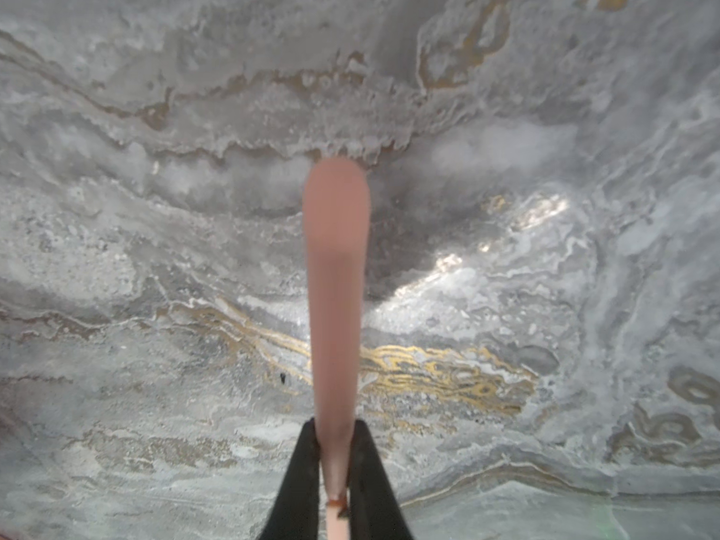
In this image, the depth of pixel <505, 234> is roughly 9.6 centimeters.
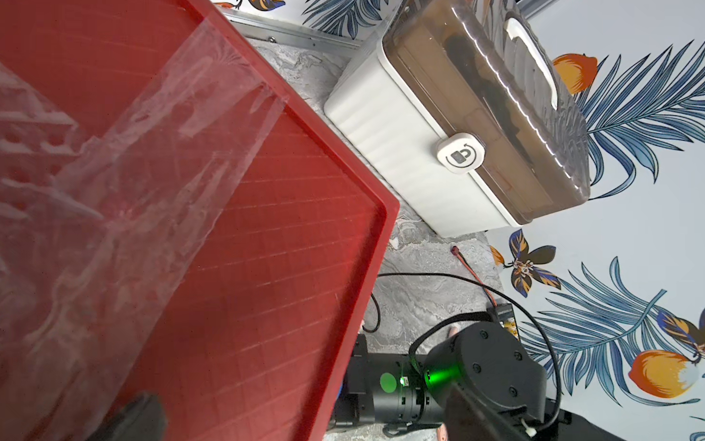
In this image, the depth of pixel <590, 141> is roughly 66.6 centimeters.
